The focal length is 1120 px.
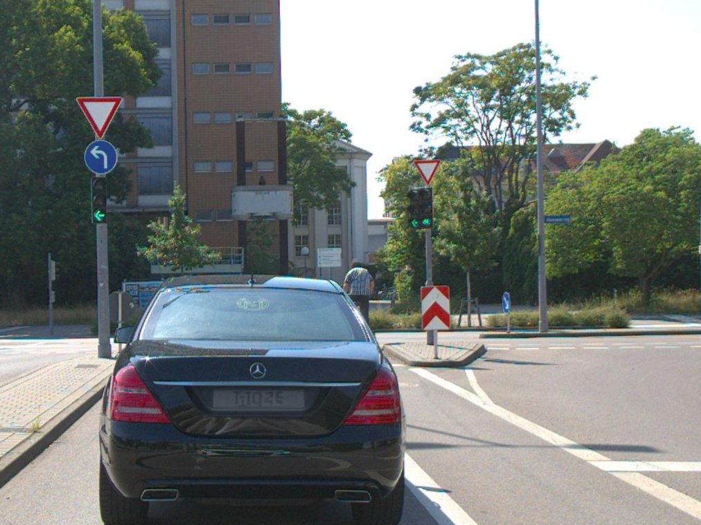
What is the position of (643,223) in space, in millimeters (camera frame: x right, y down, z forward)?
(12654, -1613, 49867)

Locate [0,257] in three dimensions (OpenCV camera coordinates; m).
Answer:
(-17.91, -0.26, 56.05)

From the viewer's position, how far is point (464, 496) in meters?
8.06

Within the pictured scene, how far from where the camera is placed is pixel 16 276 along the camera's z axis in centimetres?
6193

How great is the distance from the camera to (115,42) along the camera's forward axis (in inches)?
2436

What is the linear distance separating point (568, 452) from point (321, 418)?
4.85 m

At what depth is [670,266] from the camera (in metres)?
61.4

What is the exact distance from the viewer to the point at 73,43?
5793 centimetres

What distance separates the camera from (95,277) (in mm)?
64497

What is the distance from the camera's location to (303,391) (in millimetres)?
6011

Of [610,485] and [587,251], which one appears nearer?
[610,485]

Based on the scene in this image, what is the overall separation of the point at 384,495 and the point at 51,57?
54.9 metres

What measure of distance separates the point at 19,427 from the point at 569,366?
11.7m

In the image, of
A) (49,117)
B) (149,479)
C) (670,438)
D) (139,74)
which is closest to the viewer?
(149,479)

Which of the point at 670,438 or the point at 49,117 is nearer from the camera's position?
the point at 670,438

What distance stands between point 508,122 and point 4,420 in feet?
221

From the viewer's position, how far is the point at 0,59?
5716 cm

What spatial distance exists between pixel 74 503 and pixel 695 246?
5093 cm

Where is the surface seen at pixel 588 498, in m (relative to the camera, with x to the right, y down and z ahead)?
(1.69, 1.61, 8.16)

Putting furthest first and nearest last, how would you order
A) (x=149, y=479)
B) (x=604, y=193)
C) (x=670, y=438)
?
(x=604, y=193) > (x=670, y=438) > (x=149, y=479)

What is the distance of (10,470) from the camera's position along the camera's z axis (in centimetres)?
816

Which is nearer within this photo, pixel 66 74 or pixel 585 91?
pixel 66 74

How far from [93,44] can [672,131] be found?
30884mm
